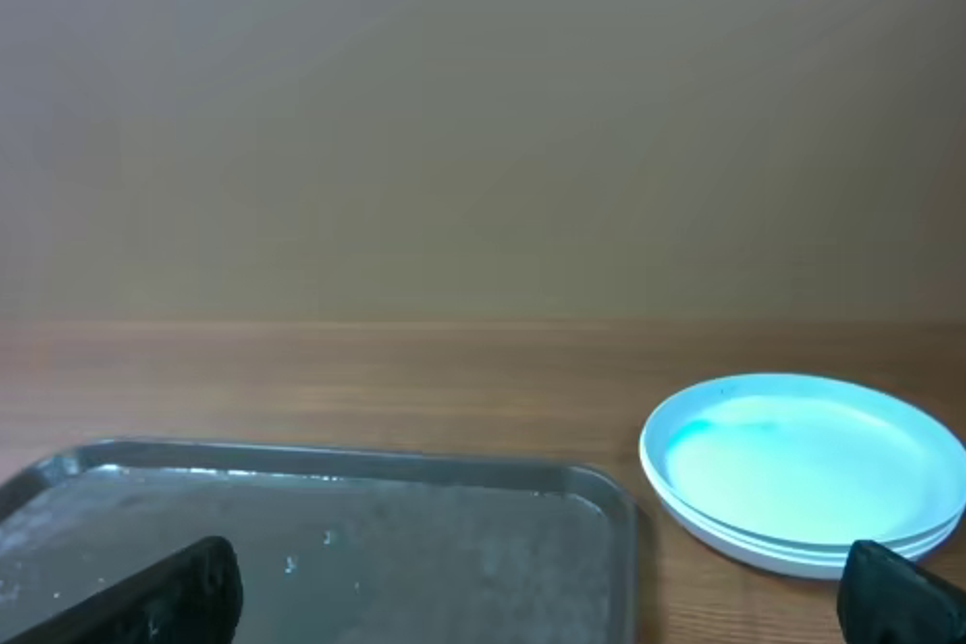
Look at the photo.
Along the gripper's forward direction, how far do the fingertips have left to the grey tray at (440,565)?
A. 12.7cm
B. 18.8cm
B
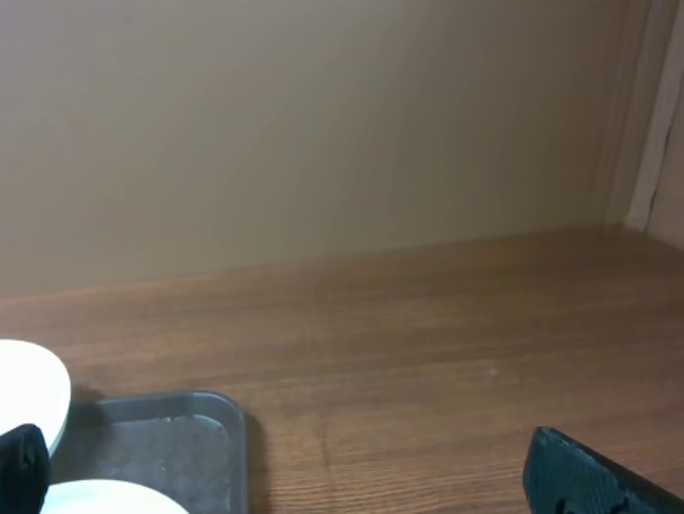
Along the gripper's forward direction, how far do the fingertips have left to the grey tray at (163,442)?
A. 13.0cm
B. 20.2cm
B
